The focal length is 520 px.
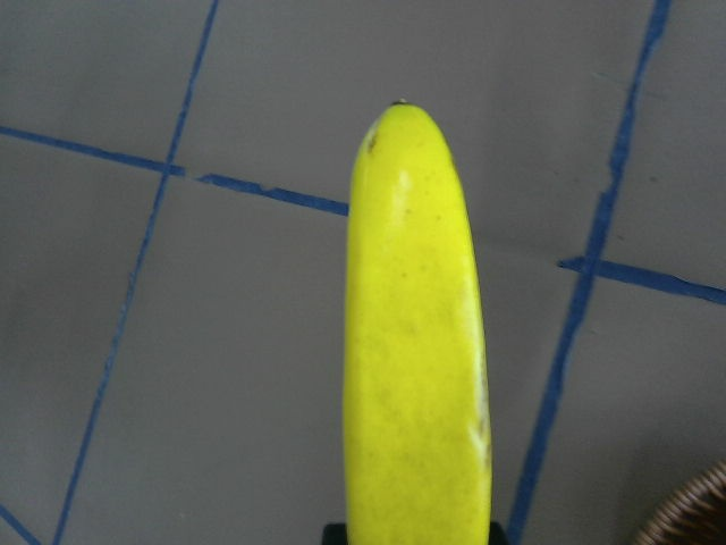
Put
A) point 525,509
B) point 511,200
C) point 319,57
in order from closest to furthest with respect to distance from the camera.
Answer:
1. point 525,509
2. point 511,200
3. point 319,57

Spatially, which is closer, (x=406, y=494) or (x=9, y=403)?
(x=406, y=494)

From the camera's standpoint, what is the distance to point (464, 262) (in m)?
0.135

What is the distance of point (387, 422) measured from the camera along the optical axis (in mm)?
124

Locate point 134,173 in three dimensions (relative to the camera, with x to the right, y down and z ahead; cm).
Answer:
(-23.7, -10.1, 54.2)

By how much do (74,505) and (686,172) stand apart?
588mm

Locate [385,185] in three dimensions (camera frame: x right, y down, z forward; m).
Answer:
(0.006, -0.023, 0.141)

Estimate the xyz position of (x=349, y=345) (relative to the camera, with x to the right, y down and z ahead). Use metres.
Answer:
(-0.004, 0.019, 0.134)

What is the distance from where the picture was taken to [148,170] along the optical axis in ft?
1.742

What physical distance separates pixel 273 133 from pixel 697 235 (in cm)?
32.7

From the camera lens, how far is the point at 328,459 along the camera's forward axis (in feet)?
1.262

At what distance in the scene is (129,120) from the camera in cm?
55.8

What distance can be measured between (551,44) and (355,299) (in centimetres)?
29.4

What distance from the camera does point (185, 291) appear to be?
48.1cm

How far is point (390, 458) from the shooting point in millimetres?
123

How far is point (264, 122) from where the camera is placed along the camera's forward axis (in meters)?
0.464

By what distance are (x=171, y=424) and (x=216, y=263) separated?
14.7 centimetres

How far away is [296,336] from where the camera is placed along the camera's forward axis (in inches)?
16.29

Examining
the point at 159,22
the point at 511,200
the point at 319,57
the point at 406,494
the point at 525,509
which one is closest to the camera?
the point at 406,494

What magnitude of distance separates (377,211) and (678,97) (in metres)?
0.261

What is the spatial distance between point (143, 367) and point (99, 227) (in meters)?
0.168

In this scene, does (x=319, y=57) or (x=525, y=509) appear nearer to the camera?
(x=525, y=509)

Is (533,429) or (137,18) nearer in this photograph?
(533,429)
